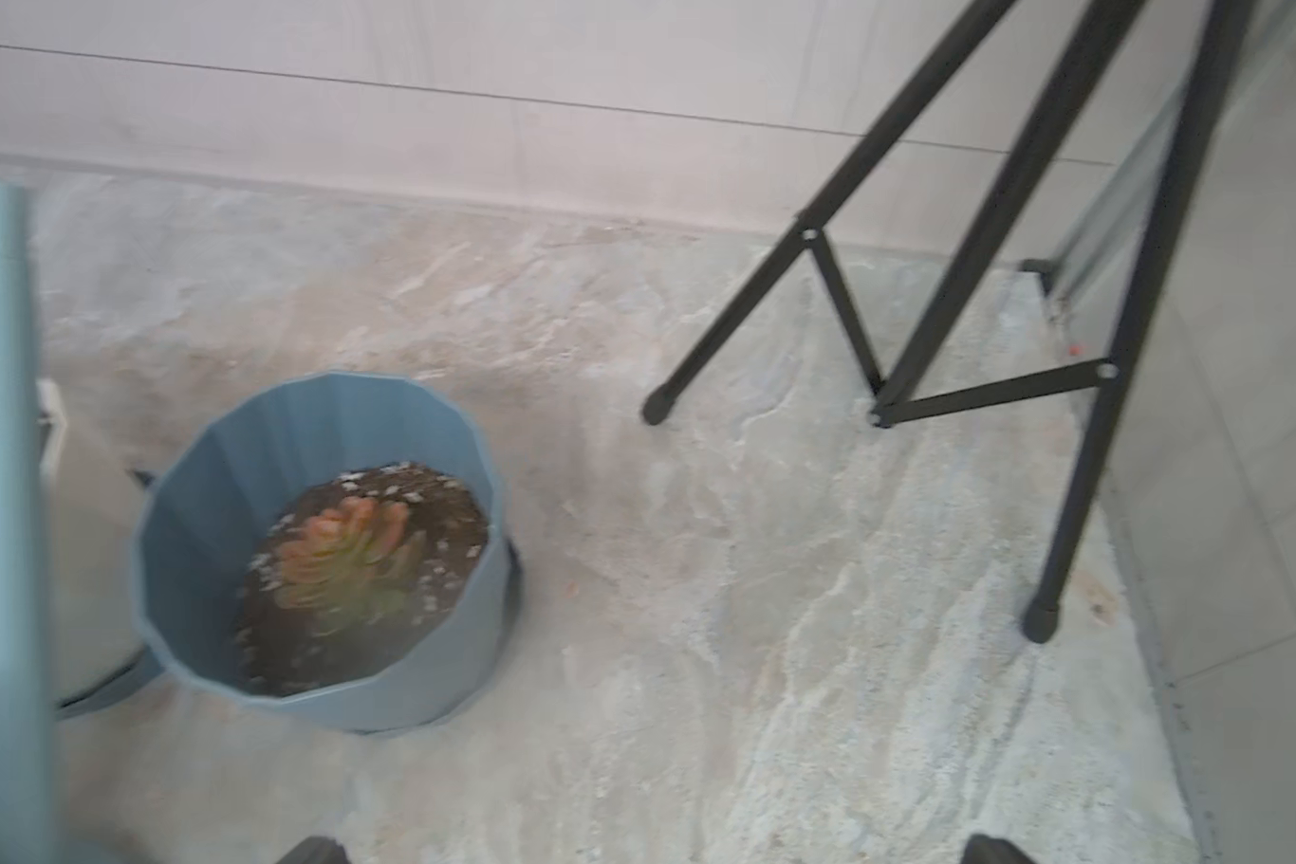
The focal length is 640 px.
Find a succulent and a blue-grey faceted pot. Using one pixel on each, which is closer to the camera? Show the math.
Succulent: pixel (350, 558), depth ≈ 28.6 cm
Blue-grey faceted pot: pixel (331, 424), depth ≈ 31.5 cm
Compare the depths: 28.6 < 31.5
Answer: succulent
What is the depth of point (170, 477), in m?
0.260
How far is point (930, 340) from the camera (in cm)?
37.5
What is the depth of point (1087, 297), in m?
0.507
